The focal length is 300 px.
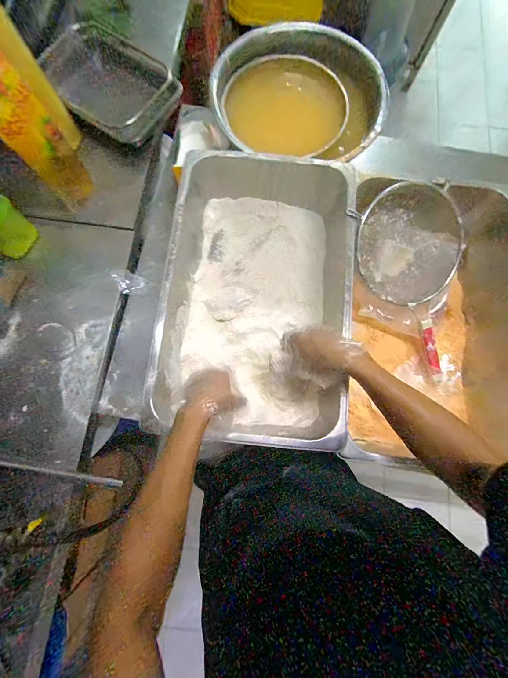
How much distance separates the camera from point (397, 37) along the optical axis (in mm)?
1244

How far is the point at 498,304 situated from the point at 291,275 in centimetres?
41.1

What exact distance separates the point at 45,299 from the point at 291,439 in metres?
0.60

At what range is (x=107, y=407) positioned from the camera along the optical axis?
614mm

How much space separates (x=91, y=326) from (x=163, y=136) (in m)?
0.49

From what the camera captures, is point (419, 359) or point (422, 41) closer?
point (419, 359)

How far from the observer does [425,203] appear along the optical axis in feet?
1.95

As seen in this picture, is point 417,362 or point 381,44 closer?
point 417,362

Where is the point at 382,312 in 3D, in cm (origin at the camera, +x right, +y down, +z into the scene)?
(27.1, -5.6, 62.5)

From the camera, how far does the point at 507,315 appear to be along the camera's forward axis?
56.3 centimetres

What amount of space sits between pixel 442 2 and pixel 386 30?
539mm

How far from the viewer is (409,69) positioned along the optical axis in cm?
165.5

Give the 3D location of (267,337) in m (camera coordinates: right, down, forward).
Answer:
(0.030, -0.002, 0.643)

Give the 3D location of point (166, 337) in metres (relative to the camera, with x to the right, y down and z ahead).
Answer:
(-0.156, -0.002, 0.530)

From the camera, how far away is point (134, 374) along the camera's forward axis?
0.65m

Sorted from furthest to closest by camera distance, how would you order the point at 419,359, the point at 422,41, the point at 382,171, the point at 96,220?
1. the point at 422,41
2. the point at 382,171
3. the point at 96,220
4. the point at 419,359

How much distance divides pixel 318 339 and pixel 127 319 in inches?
16.77

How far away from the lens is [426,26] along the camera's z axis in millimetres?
1527

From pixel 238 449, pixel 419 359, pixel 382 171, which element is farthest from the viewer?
pixel 382 171

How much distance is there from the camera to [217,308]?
638 mm

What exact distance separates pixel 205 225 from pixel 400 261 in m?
0.44

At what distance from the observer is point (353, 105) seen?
668mm

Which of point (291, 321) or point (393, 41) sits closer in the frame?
point (291, 321)
